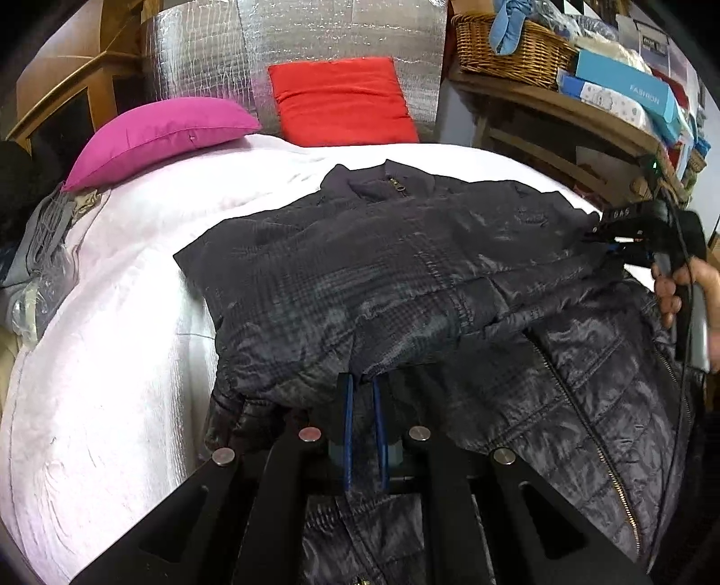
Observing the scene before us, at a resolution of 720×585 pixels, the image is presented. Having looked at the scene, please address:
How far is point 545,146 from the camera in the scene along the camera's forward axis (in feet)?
2.36

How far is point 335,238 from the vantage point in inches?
7.03

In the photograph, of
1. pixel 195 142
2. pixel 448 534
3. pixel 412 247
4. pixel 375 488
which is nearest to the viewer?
pixel 448 534

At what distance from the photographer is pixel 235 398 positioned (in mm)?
132

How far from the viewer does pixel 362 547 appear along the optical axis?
0.320 ft

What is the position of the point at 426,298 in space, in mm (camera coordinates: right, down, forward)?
(35, -6, 144)

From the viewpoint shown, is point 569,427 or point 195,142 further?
point 195,142

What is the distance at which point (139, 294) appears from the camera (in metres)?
0.24

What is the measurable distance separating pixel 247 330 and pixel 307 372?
4.1 centimetres

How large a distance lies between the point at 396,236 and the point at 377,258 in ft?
0.10

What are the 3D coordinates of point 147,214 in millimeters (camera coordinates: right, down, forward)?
(-362, -161, 351)

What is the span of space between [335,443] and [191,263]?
21.0 cm

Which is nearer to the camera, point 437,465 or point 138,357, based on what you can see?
point 437,465

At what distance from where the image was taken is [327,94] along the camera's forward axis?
1.998 ft

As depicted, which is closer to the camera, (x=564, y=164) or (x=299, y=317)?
(x=299, y=317)

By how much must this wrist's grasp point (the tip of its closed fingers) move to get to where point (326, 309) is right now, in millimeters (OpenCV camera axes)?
(-16, -35, 9)

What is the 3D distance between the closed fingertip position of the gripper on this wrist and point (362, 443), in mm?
38

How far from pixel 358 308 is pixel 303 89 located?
793mm

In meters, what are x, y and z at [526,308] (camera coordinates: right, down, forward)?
(0.118, 0.000, 0.172)

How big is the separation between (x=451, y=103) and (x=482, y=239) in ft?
3.42

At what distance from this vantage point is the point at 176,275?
25.5 cm

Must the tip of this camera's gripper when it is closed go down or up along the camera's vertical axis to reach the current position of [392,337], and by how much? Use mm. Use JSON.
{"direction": "up", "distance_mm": 22}

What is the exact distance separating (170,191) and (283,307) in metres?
0.41

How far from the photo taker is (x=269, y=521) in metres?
0.04

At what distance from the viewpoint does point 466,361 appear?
170 mm

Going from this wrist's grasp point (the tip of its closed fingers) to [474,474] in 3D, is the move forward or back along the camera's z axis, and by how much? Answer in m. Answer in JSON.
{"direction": "back", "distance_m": 0.068}

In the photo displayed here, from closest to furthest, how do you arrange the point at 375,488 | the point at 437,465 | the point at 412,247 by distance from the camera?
1. the point at 437,465
2. the point at 375,488
3. the point at 412,247
